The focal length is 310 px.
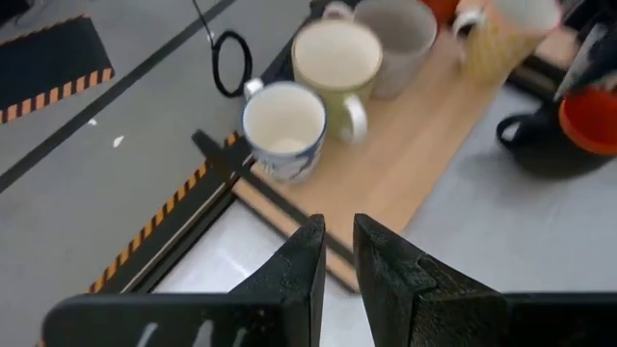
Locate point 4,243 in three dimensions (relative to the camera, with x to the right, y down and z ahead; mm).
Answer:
(-1222, 267, 1233)

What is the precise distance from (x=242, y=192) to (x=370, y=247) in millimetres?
321

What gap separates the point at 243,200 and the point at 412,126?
0.807ft

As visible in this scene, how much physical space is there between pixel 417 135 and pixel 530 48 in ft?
0.584

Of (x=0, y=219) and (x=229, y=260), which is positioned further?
(x=0, y=219)

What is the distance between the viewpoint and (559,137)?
367 mm

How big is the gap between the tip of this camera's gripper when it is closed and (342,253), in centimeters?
26.1

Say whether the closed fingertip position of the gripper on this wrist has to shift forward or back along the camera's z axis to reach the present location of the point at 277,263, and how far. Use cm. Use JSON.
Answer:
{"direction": "back", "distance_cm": 4.0}

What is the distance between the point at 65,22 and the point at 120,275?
1.956 meters

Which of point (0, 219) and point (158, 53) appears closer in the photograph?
point (0, 219)

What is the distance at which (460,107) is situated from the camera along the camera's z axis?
435 millimetres

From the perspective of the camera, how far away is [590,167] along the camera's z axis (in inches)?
14.66

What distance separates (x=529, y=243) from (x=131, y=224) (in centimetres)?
133.6

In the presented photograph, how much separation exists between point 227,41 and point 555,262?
1602mm

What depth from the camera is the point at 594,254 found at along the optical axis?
40.9 centimetres

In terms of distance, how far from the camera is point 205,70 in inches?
61.39

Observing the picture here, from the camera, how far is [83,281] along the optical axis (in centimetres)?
117.9

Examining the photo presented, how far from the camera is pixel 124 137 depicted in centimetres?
141.6

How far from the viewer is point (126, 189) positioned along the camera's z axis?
51.99 inches

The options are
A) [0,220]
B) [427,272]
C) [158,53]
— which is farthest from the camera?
[158,53]

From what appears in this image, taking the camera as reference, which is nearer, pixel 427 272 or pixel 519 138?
pixel 427 272

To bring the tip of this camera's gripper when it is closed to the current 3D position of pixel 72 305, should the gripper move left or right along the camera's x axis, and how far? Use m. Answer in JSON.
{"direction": "left", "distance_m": 0.037}

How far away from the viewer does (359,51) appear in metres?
0.323

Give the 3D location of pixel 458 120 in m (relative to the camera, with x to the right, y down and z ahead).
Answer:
(0.203, -0.076, 0.427)

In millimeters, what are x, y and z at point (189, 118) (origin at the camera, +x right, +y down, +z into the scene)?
(-568, -273, 1455)

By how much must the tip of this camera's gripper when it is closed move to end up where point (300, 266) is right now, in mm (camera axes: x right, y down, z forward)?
(-12, 1, -41)

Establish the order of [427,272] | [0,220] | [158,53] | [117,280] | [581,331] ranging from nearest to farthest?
[581,331], [427,272], [117,280], [0,220], [158,53]
